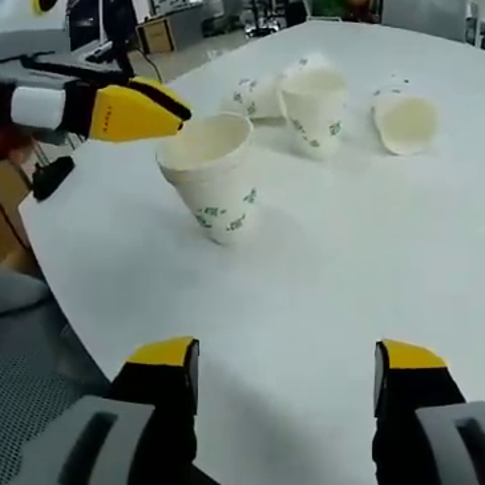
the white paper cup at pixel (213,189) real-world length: 10 centimetres
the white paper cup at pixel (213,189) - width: 6 centimetres
